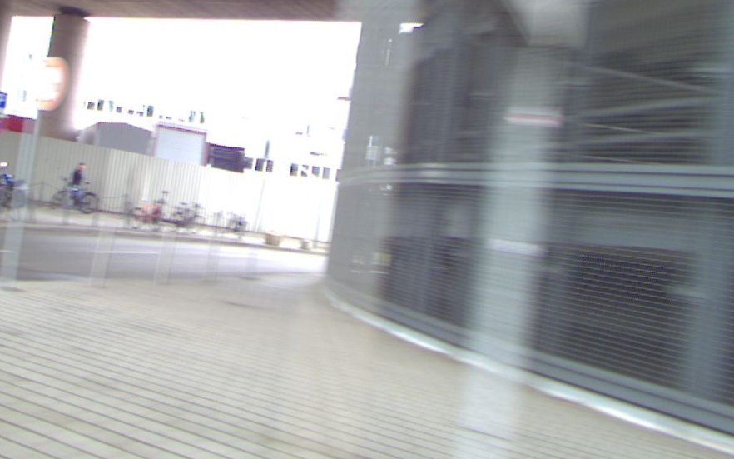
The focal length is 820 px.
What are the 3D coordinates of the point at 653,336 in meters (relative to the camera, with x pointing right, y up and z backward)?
(6.46, -2.32, -21.00)

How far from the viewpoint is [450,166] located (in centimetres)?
1027

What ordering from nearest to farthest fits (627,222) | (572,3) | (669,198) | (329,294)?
(572,3) → (669,198) → (627,222) → (329,294)

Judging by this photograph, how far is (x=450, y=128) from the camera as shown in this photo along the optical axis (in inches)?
434

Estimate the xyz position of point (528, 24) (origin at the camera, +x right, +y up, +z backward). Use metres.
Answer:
(0.67, 0.85, -3.67)

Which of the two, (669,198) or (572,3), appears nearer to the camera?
(572,3)

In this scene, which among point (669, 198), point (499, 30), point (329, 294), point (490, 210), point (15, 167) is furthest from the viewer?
point (15, 167)

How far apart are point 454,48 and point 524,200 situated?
22.6ft

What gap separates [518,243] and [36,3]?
3643 cm

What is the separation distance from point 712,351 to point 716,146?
5.32ft

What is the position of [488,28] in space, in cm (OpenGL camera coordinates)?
(52, 85, -374)

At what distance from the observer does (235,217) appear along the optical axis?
1231 inches

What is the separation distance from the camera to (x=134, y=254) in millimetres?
19728

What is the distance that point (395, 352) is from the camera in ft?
31.4

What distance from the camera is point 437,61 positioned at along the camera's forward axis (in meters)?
11.1

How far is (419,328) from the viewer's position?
10.5 m

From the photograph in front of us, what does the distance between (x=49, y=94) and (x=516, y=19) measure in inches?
262

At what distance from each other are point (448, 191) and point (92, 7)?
29114 millimetres

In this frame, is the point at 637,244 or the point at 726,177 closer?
the point at 726,177

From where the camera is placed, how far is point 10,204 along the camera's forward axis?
21103 millimetres

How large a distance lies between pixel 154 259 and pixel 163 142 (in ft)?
60.6

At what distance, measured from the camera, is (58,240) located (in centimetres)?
1987

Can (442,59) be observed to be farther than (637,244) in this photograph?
Yes
